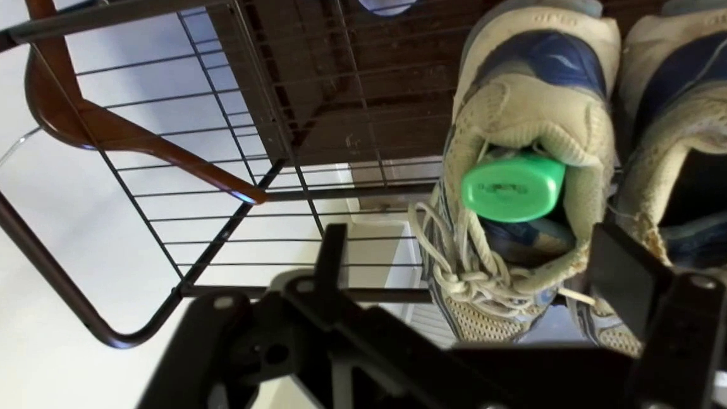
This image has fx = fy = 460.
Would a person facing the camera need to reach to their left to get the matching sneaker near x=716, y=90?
yes

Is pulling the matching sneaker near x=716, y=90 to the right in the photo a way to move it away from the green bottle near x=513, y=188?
yes

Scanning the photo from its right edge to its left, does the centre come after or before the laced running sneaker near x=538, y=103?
after

